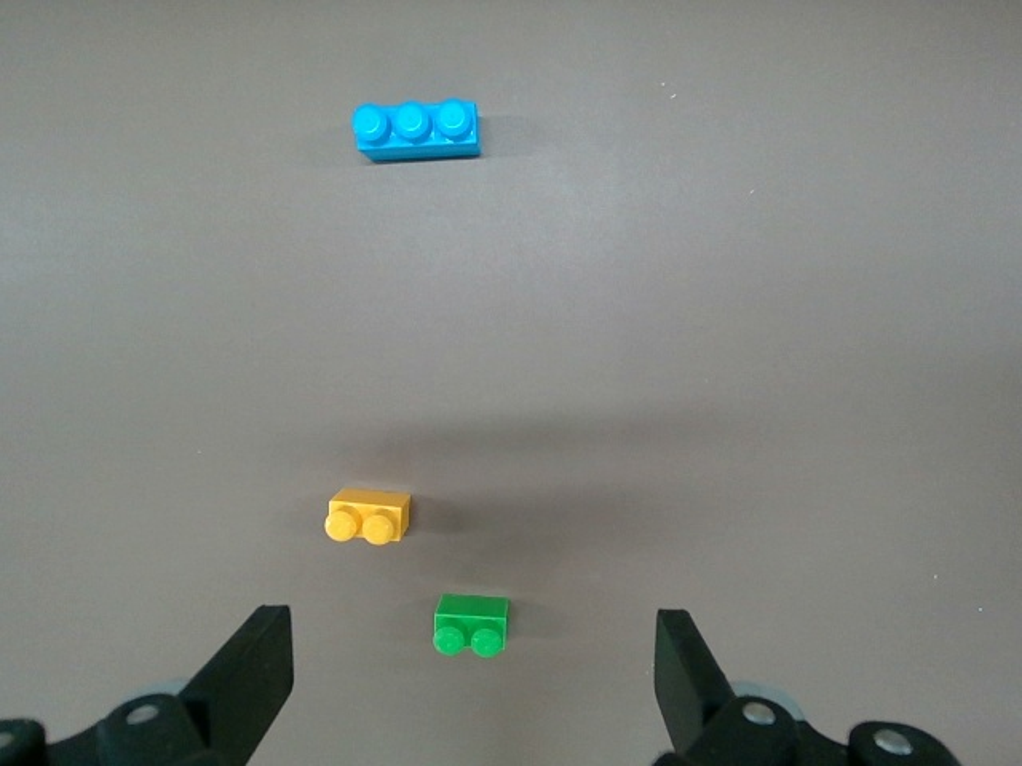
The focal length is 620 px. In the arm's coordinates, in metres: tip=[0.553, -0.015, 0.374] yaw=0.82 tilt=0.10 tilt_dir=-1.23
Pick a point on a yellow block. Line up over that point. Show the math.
Yellow block: at (371, 514)
Where the gripper would land: (523, 386)
Error right in the image ≈ -0.127 m
Error up in the image ≈ -0.100 m
Image right, in the arm's axes = (cos(yaw), sin(yaw)) = (cos(0.82), sin(0.82)) = (0.682, 0.731)
Image up, in the arm's axes = (-sin(yaw), cos(yaw)) = (-0.731, 0.682)
Move = error right × image right + error up × image up = -0.127 × (0.682, 0.731) + (-0.100) × (-0.731, 0.682) = (-0.014, -0.161) m
New position = tip + move = (0.553, -0.015) + (-0.014, -0.161) = (0.539, -0.176) m
Distance to move = √((-0.014)² + (-0.161)²) = 0.162 m
Already lined up (within 0.02 m)? 0.162 ≥ 0.02, so no
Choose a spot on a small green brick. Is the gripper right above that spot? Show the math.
Small green brick: at (467, 621)
Where the gripper would land: (523, 386)
Error right in the image ≈ -0.051 m
Error up in the image ≈ -0.199 m
Image right, in the arm's axes = (cos(yaw), sin(yaw)) = (cos(0.82), sin(0.82)) = (0.682, 0.731)
Image up, in the arm's axes = (-sin(yaw), cos(yaw)) = (-0.731, 0.682)
Move = error right × image right + error up × image up = -0.051 × (0.682, 0.731) + (-0.199) × (-0.731, 0.682) = (0.111, -0.173) m
New position = tip + move = (0.553, -0.015) + (0.111, -0.173) = (0.664, -0.188) m
Distance to move = √(0.111² + (-0.173)²) = 0.206 m
Lined up (within 0.02 m)? 0.206 ≥ 0.02, so no
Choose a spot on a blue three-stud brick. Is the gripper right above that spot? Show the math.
Blue three-stud brick: at (409, 131)
Where the gripper would land: (523, 386)
Error right in the image ≈ -0.080 m
Error up in the image ≈ 0.202 m
Image right, in the arm's axes = (cos(yaw), sin(yaw)) = (cos(0.82), sin(0.82)) = (0.682, 0.731)
Image up, in the arm's axes = (-sin(yaw), cos(yaw)) = (-0.731, 0.682)
Move = error right × image right + error up × image up = -0.080 × (0.682, 0.731) + 0.202 × (-0.731, 0.682) = (-0.202, 0.079) m
New position = tip + move = (0.553, -0.015) + (-0.202, 0.079) = (0.351, 0.064) m
Distance to move = √((-0.202)² + 0.079²) = 0.217 m
Lined up (within 0.02 m)? 0.217 ≥ 0.02, so no
